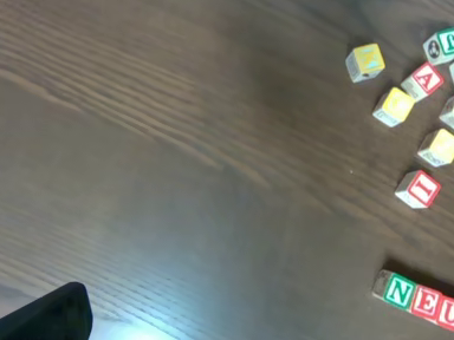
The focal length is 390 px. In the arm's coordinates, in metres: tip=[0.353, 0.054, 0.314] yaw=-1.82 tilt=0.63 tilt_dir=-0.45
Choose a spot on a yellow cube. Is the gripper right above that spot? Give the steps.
Yellow cube: pixel (441, 144)
Going straight down, the gripper lands at: (226, 248)
Gap right in the image: about 0.232 m
Gap up in the image: about 0.115 m
Image right, in the arm's axes = (cos(yaw), sin(yaw)) = (cos(-1.82), sin(-1.82)) = (-0.247, -0.969)
Image up, in the arm's axes = (-sin(yaw), cos(yaw)) = (0.969, -0.247)
Move = gap right * image right + gap up * image up = 0.232 * (-0.247, -0.969) + 0.115 * (0.969, -0.247) = (0.054, -0.253) m
Target = tip + move = (0.353, 0.054) + (0.054, -0.253) = (0.407, -0.199) m
Length of the move = sqrt(0.054^2 + (-0.253)^2) = 0.259 m
Lined up (within 0.02 m)? 0.259 >= 0.02, so no
